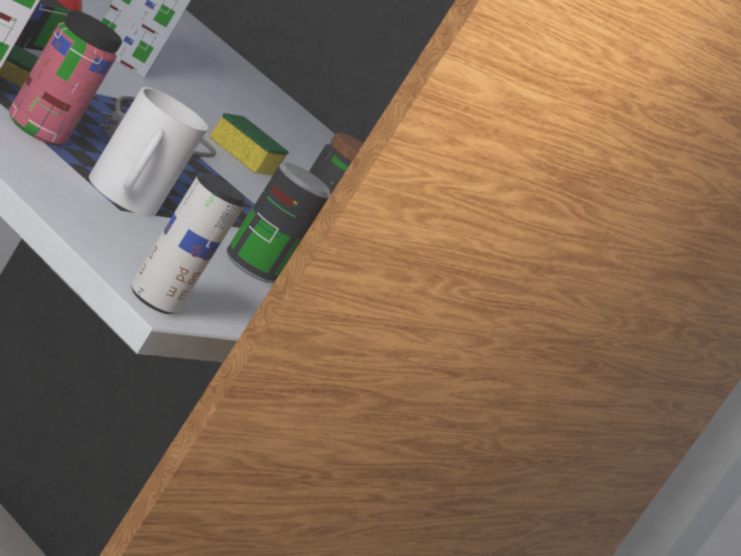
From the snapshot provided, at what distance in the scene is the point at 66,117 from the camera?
2015mm

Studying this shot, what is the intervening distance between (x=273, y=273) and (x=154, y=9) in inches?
24.80

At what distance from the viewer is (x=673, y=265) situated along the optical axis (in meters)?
2.17

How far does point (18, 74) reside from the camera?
7.047 ft

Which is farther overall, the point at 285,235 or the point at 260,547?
the point at 285,235

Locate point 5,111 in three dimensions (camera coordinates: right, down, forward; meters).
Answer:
(-0.405, -0.184, 2.044)

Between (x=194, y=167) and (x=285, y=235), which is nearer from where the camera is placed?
(x=285, y=235)

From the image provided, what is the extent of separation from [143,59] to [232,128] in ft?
0.61

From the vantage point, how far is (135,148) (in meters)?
1.97

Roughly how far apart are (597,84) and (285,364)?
1.338 feet

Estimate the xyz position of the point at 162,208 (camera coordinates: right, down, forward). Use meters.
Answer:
(-0.233, -0.078, 2.067)

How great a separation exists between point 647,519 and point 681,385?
77.0cm

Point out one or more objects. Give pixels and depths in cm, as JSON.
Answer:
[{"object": "jar", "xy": [65, 78], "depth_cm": 199.5}, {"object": "can", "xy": [278, 222], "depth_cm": 201.1}]

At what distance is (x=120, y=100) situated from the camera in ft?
7.70

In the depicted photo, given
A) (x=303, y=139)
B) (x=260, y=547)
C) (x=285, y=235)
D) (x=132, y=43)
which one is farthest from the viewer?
(x=303, y=139)

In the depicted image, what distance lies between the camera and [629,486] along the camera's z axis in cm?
252.2

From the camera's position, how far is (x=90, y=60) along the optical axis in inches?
78.43

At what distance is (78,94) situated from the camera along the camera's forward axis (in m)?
2.01
